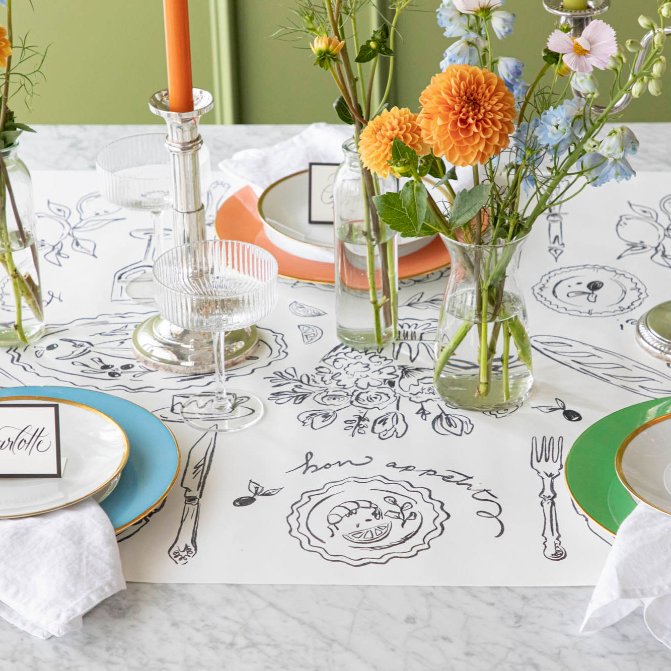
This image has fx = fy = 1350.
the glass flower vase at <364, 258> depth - 1.2 m
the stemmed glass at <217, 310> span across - 0.1 m
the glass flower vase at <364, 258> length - 0.2 m
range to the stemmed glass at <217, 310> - 1.1 m
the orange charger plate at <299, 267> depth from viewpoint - 1.3 m
